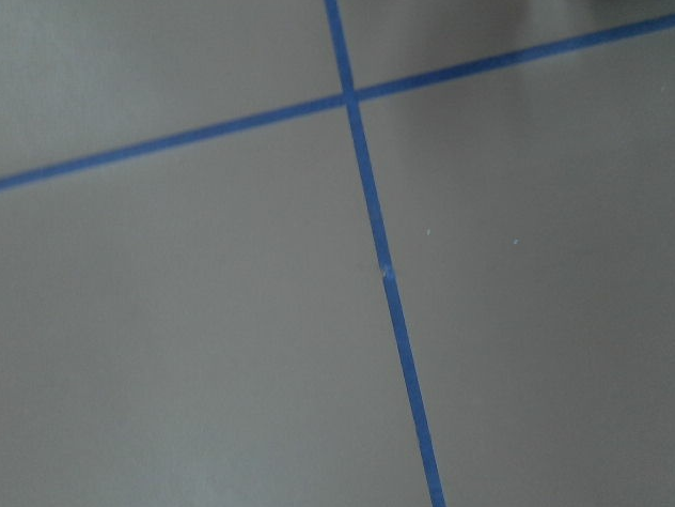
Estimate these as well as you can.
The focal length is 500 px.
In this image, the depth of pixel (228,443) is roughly 39.1 centimeters.
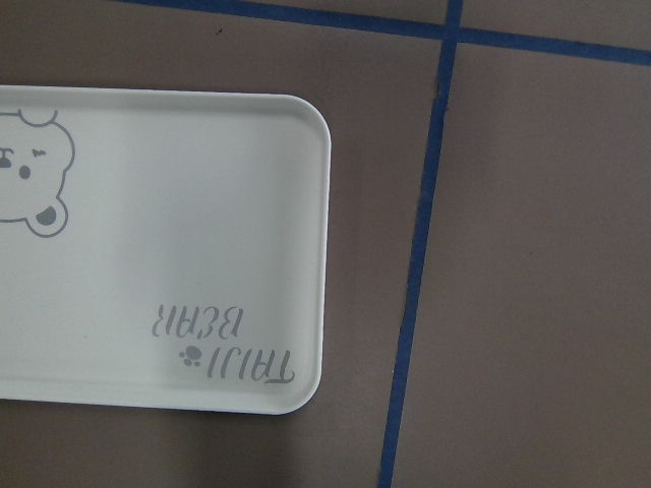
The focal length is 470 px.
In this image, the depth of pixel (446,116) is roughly 33.0 centimeters.
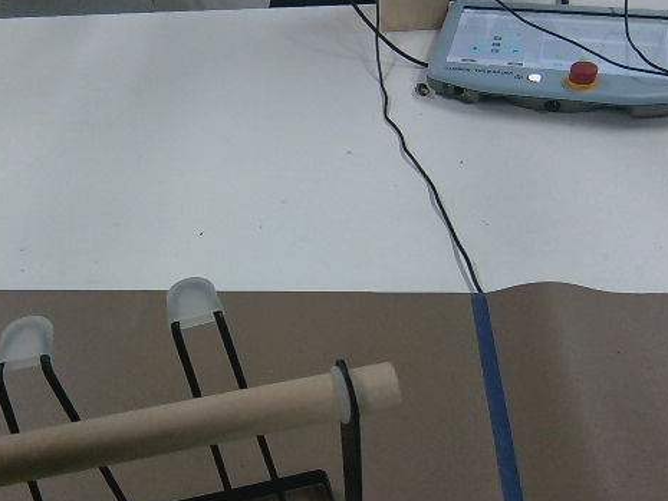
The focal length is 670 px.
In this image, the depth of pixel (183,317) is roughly 24.3 centimeters.
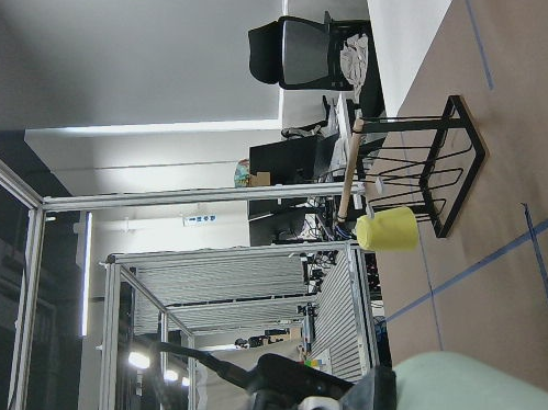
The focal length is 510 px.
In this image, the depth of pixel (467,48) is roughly 73.5 centimeters.
